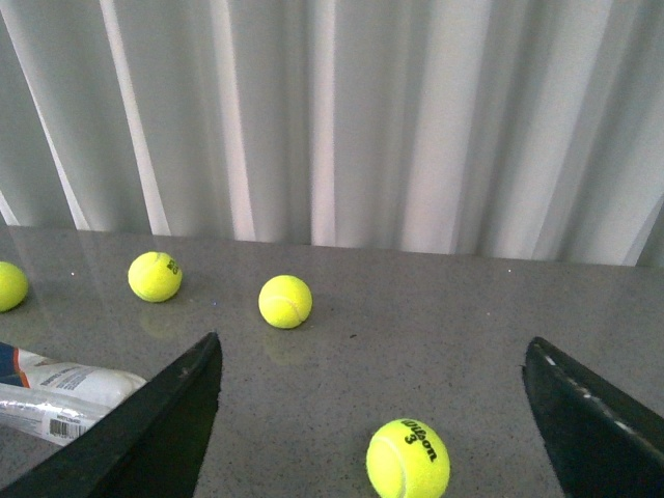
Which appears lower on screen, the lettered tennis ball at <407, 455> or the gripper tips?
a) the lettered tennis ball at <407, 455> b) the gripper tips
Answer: a
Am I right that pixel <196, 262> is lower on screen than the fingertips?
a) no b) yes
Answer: a
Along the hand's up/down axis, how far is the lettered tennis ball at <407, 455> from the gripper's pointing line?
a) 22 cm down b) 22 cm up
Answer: a
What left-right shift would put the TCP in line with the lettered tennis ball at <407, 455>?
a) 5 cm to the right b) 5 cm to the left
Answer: a
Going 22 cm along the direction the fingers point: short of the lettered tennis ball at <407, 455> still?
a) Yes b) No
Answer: b
